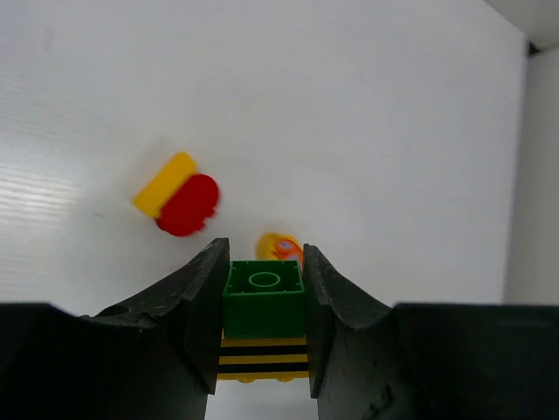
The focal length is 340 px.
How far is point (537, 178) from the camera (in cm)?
64.2
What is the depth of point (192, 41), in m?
0.34
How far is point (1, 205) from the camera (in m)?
0.27
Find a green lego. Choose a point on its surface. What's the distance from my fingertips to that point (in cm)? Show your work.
Where the fingertips would meet: pixel (265, 251), depth ~ 14.9 cm
Green lego: pixel (263, 299), depth ~ 11.9 cm
Ahead = object depth - fingertip depth = 11.9 - 14.9 = -3.0 cm
Right of the fingertips ~ 0.0 cm
Down from the fingertips ~ 1.3 cm
Straight-line distance = sqrt(ahead**2 + right**2 + down**2) = sqrt((-3.0)**2 + 0.0**2 + 1.3**2) = 3.3 cm
